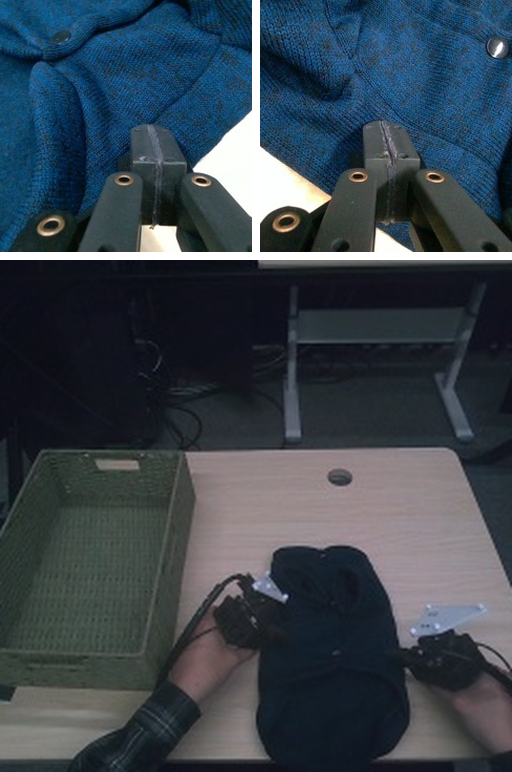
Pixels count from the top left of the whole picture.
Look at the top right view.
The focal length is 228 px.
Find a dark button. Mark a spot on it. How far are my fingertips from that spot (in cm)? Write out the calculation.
Where the fingertips would meet: pixel (382, 139), depth ≈ 11.2 cm
Dark button: pixel (497, 47), depth ≈ 14.0 cm
Forward = object depth - fingertip depth = 14.0 - 11.2 = 2.8 cm
Right of the fingertips ≈ 7.4 cm
Down from the fingertips ≈ -5.5 cm
Total distance = √(forward² + right² + down²) = √(2.8² + 7.4² + (-5.5)²) = 9.6 cm
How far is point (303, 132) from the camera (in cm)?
11.4
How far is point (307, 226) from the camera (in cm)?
5.4
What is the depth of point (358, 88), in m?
0.12
